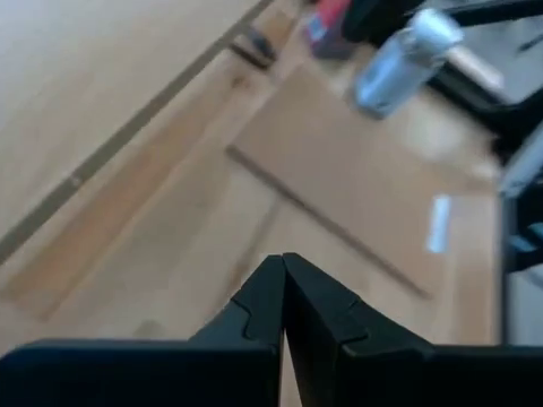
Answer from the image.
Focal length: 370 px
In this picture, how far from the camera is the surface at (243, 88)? 13.9 in
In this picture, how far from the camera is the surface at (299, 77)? 15.8 in
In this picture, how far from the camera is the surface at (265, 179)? 12.3 in
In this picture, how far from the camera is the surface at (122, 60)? 12.0 in
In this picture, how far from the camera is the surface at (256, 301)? 2.9 in
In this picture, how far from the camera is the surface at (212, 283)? 9.8 in
